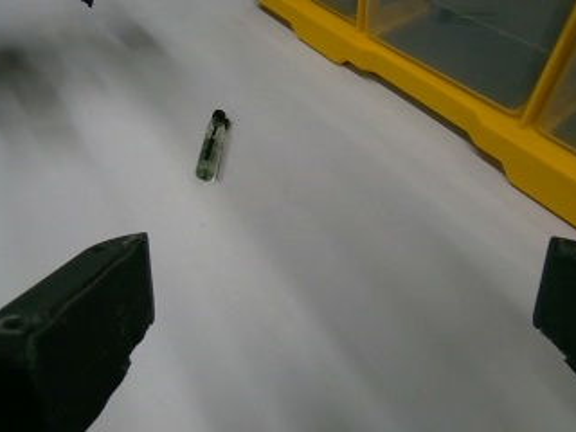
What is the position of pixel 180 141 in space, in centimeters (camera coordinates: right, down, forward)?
(-6.4, -4.5, 23.9)

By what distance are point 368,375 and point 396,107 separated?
164 millimetres

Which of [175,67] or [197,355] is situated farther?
[175,67]

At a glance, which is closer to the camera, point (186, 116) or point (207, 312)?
point (207, 312)

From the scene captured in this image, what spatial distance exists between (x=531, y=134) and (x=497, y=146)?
0.016 metres

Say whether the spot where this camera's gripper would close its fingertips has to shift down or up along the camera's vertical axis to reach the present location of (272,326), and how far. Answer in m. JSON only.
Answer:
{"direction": "down", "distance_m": 0.039}

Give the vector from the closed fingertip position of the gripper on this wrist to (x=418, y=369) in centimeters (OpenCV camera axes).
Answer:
(3.6, 5.2, 3.4)

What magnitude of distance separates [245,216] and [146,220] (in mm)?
51

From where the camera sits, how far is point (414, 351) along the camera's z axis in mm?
150

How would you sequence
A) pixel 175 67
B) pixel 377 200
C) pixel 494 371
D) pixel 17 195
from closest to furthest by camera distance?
pixel 494 371 → pixel 377 200 → pixel 17 195 → pixel 175 67

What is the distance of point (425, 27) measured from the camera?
0.684 feet

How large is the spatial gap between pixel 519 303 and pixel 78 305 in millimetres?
162

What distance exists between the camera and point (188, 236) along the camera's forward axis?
7.66 inches

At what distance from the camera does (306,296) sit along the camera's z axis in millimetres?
169

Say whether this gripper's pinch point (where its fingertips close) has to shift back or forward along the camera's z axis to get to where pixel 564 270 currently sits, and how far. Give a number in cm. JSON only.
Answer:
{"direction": "back", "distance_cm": 3.5}

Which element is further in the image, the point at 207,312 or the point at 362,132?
the point at 362,132

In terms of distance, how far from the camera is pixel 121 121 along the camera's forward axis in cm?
25.6

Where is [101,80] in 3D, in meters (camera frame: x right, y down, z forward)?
(-0.135, -0.099, 0.288)

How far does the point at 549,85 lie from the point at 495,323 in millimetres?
106

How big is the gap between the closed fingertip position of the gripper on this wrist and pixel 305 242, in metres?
0.075

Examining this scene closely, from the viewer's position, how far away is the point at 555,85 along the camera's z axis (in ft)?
0.541

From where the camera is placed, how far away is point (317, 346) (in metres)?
0.155

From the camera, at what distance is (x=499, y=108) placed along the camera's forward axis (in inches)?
7.59

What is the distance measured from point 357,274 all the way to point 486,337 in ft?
0.187

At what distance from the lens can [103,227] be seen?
203mm

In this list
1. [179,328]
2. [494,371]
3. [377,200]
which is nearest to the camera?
[494,371]

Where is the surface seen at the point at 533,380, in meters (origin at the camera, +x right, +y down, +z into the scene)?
(0.091, 0.061, 0.140)
